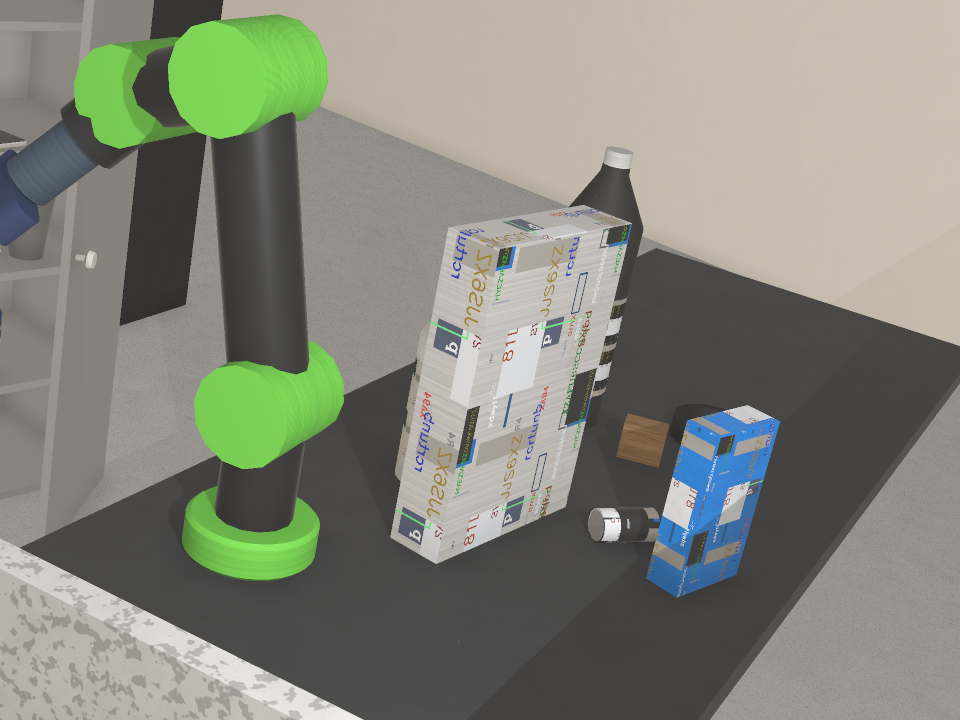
Q: Which is the more distant of the point at 282,357 and the block seen at 642,440? Use a full sentence.
A: From the camera's viewpoint, the farther of the point at 282,357 and the block seen at 642,440 is the block seen at 642,440.
Q: Guess how far the battery seen at 623,524 is from the lens. Use a full sentence.
A: The battery seen at 623,524 has a depth from the camera of 1.39 m.
Q: Can you tell if the box seen at 711,499 is more than 0.82 m away from the camera?
A: yes
